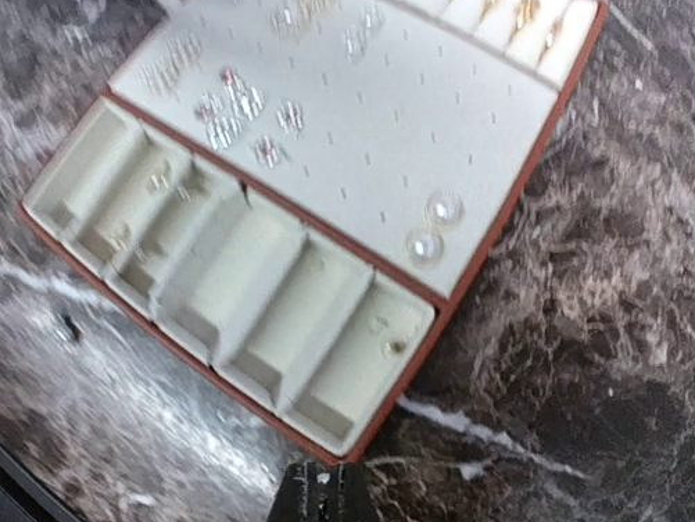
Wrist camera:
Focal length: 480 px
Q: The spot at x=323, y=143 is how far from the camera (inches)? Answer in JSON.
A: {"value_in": 6.0}
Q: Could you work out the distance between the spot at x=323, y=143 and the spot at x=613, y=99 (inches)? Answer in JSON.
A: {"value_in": 5.3}
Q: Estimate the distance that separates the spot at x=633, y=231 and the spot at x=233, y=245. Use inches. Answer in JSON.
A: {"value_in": 6.2}
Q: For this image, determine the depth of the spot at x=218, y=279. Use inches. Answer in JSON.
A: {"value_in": 6.5}
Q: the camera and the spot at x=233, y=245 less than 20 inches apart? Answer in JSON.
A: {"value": true}
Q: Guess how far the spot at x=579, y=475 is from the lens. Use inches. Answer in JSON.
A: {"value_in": 6.0}
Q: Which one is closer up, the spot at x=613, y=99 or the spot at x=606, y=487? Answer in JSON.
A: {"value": "spot at x=606, y=487"}
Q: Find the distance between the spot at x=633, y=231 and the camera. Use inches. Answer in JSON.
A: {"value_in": 6.7}
